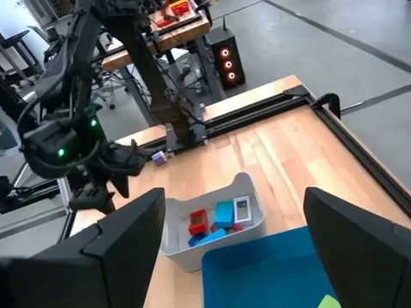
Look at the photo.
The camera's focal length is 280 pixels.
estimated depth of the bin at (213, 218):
23 inches
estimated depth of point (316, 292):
16 inches
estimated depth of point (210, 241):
18 inches
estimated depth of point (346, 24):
116 inches
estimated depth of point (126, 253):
3 inches
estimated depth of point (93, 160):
18 inches
